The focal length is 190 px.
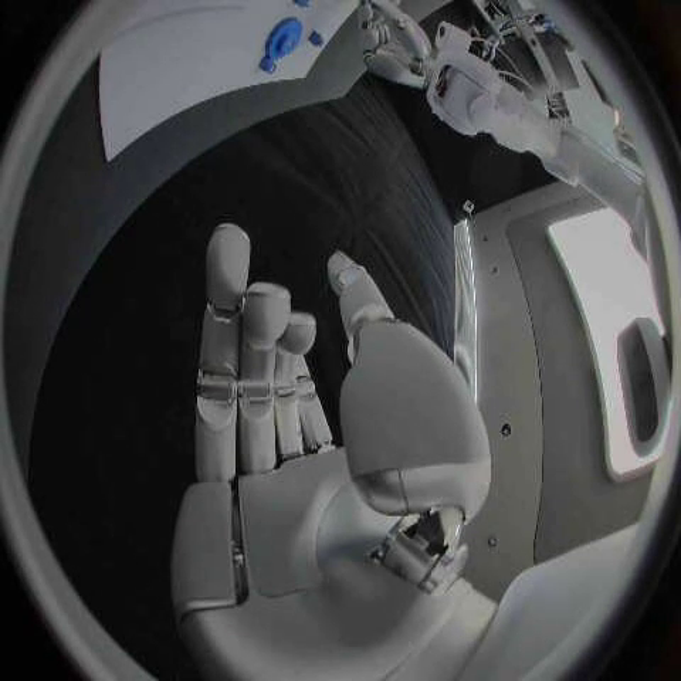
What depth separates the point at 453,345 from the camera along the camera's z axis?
130.2cm
